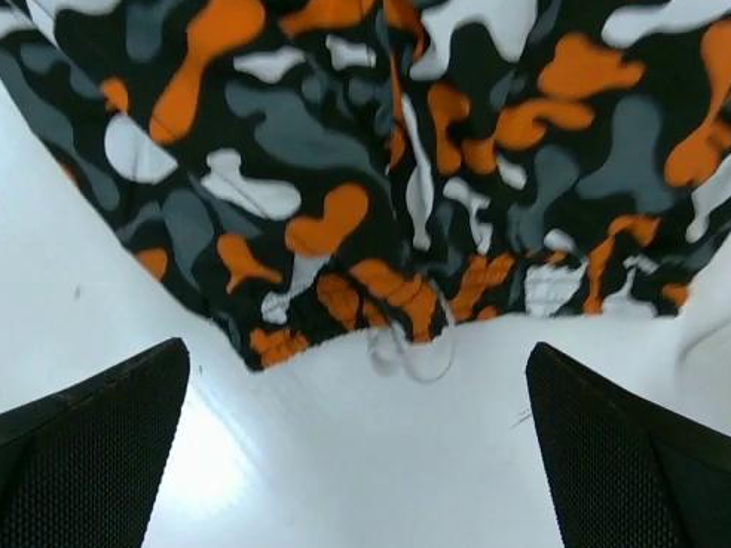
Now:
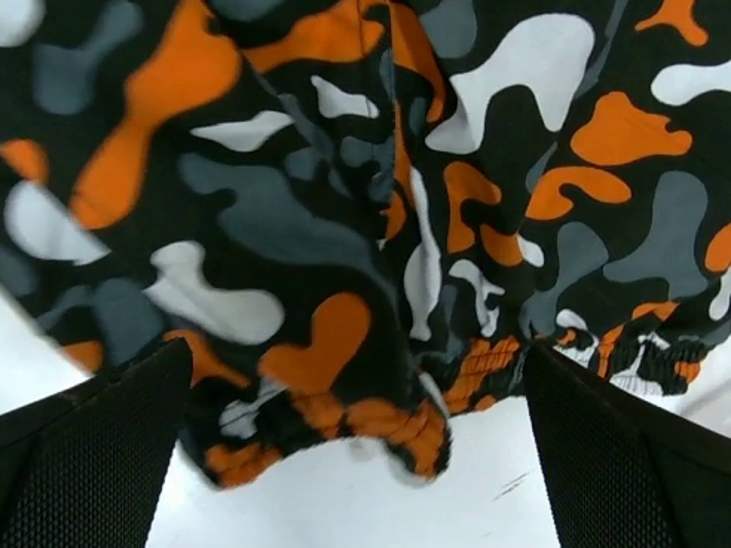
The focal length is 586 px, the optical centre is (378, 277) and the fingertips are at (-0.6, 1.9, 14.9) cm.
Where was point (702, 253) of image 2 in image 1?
[661, 167]
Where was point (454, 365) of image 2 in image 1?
[456, 277]
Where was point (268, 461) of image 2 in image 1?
[298, 344]
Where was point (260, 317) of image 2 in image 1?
[284, 198]
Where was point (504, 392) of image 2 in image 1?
[504, 306]
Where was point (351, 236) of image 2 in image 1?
[353, 143]
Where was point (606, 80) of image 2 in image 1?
[562, 26]
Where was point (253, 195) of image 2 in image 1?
[279, 114]
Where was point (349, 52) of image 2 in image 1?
[352, 15]
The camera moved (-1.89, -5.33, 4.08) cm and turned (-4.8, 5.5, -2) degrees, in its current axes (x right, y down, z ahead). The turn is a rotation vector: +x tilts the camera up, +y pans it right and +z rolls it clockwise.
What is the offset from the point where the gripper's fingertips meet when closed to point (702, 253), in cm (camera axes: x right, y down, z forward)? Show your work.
Same point in image 1: (661, 167)
Lens distortion: small
Without the rotation = (661, 167) rotated by (4.8, -5.5, 2) degrees = (603, 130)
Parallax in y = 130 - 253 = -123 px
Pixels from centre = 130 - 277 = -147 px
Depth = (focal length · move down - pixels from centre · move ahead) / parallax = (586 · (-5.33) - (-147) · 4.08) / (-123) = (-3123.38 - (-599.76)) / (-123) = -2523.62 / (-123) = 20.5 cm
Right of the camera = (x - centre x) · depth / focal length = (702 - 378) · 20.5 / 586 = 11.3 cm
Down from the camera = (y - centre y) · depth / focal length = (253 - 277) · 20.5 / 586 = -0.8 cm
From the fingertips = (right, down, depth) - fingertips = (11.3, -0.8, 20.5) - (-0.6, 1.9, 14.9) = (11.9, -2.7, 5.6) cm
Between the fingers? no
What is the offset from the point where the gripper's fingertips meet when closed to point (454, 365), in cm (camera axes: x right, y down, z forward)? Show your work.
Same point in image 1: (456, 277)
Lens distortion: small
Without the rotation = (456, 277) rotated by (4.8, -5.5, 2) degrees = (400, 230)
Parallax in y = 230 - 365 = -135 px
Pixels from centre = 230 - 277 = -47 px
Depth = (focal length · move down - pixels from centre · move ahead) / parallax = (586 · (-5.33) - (-47) · 4.08) / (-135) = (-3123.38 - (-191.76)) / (-135) = -2931.62 / (-135) = 21.7 cm
Right of the camera = (x - centre x) · depth / focal length = (454 - 378) · 21.7 / 586 = 2.8 cm
Down from the camera = (y - centre y) · depth / focal length = (365 - 277) · 21.7 / 586 = 3.3 cm
From the fingertips = (right, down, depth) - fingertips = (2.8, 3.3, 21.7) - (-0.6, 1.9, 14.9) = (3.4, 1.4, 6.8) cm
Between the fingers? no
